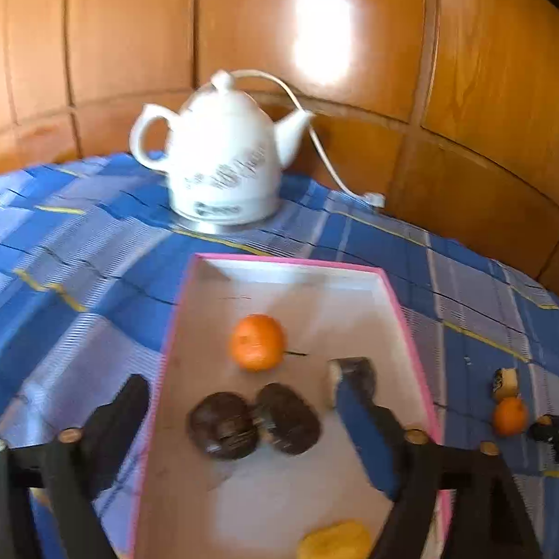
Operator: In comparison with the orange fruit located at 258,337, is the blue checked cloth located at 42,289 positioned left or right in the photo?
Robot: left
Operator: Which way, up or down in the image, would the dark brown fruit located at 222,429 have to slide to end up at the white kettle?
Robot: up
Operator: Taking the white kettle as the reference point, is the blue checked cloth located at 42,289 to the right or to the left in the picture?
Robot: left
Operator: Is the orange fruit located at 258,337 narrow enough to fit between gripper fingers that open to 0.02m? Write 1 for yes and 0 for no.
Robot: 0
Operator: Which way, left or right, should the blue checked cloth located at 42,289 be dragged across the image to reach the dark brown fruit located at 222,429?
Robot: right
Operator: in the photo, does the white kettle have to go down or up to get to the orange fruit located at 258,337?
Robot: down
